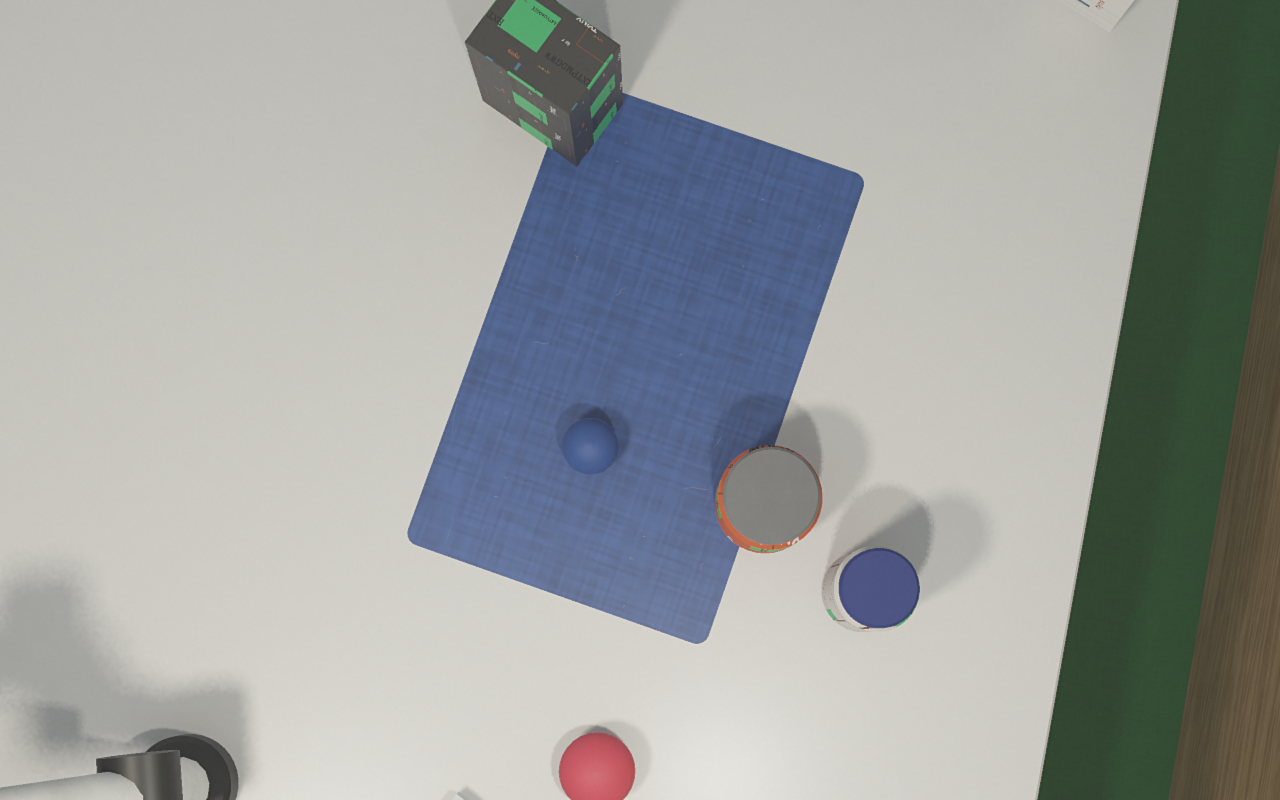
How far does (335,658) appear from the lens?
1.52 m

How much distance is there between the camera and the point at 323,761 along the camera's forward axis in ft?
4.95

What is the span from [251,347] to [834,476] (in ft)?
1.50

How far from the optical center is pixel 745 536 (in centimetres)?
143.4

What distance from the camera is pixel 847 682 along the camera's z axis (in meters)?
1.51

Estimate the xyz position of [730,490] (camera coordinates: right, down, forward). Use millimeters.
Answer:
(65, 65, 1435)

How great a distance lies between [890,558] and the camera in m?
1.40

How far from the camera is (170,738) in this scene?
148.0cm

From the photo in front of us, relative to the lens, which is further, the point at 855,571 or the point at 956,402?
the point at 956,402

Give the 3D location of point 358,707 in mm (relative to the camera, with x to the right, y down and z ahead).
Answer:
(-212, 232, 1514)

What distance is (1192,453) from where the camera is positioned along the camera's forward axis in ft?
7.17

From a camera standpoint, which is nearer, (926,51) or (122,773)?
(122,773)

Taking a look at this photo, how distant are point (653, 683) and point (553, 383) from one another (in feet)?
0.79

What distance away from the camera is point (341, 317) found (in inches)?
60.96

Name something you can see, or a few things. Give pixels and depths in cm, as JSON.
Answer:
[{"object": "box", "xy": [547, 73], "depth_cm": 140.6}, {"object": "ball", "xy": [597, 768], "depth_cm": 145.2}]

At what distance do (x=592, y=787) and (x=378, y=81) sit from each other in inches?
22.36

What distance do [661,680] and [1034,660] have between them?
0.28 meters
